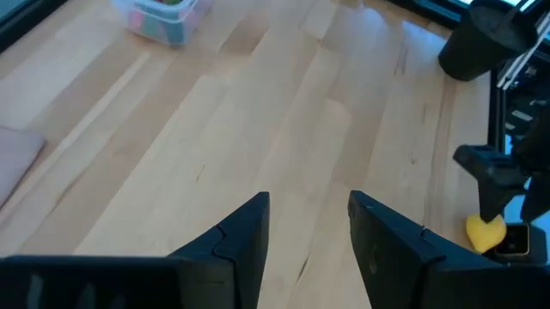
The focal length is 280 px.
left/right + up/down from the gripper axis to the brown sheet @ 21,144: left by 29.6 cm; down by 3.6 cm
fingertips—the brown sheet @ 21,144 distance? 35.8 cm
